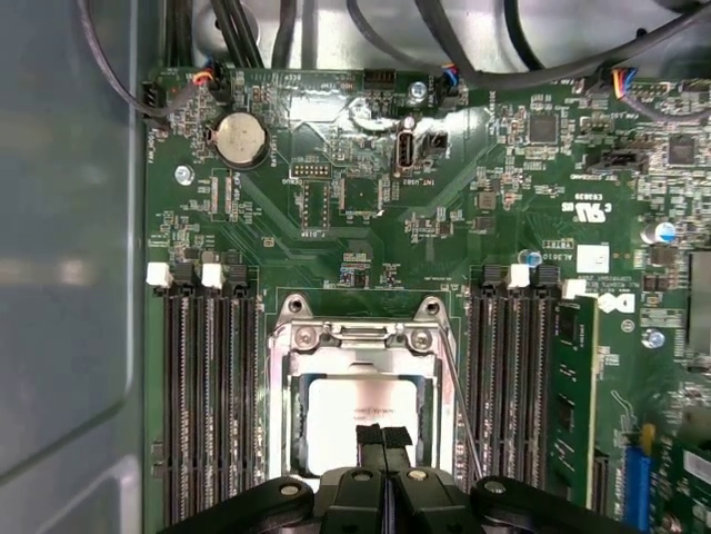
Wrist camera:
distance from camera to pixel 681,394 (centimetres) ... 18.2
viewer distance to the green motherboard near 367,223 (centimetres) ... 18.0
sensor-to-pixel 292,229 distance (centimetres) ... 17.9
farther-by the cpu cover near 358,334 vs pixel 536,503 (centimetres) ... 7.5
pixel 222,349 z distance from camera (centimetres) ... 17.9
depth of pixel 324,361 (centimetres) ... 17.4
